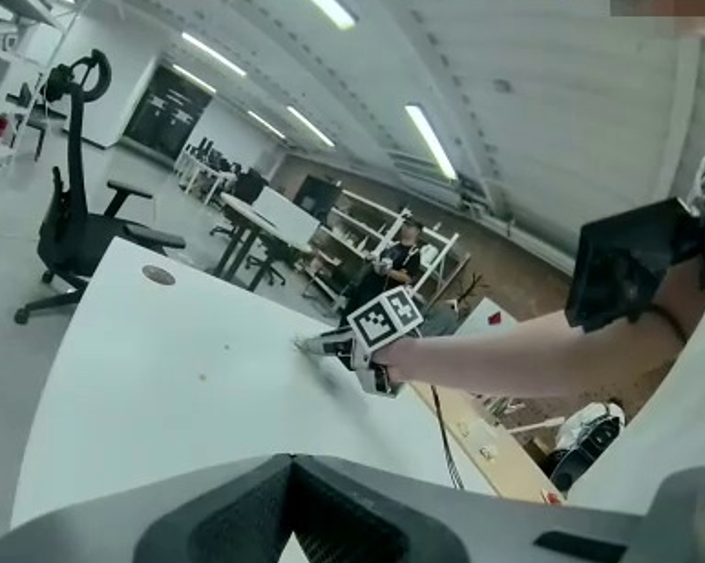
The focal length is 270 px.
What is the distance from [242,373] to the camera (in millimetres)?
323

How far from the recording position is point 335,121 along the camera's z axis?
16.585 ft

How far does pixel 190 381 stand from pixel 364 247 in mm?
4600

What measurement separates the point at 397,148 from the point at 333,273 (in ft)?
7.785

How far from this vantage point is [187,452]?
0.174 meters

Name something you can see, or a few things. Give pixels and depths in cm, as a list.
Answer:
- table [172, 379]: 23.0 cm

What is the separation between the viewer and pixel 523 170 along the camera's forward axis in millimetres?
3044

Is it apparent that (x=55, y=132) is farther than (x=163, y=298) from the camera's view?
Yes

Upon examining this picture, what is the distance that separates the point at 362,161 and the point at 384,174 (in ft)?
1.970

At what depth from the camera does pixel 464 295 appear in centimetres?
367.9

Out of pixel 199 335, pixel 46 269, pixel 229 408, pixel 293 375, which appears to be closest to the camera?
pixel 229 408

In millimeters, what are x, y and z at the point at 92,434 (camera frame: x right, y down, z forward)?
(-183, 107, 123)

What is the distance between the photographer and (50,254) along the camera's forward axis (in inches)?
25.83

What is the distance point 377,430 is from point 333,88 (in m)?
4.535

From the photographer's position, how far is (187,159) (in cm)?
510.0

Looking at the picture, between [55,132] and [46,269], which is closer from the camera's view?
[46,269]

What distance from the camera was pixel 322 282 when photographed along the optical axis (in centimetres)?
440.3

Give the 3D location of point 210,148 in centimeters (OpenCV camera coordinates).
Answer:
(-274.8, -283.0, 501.5)
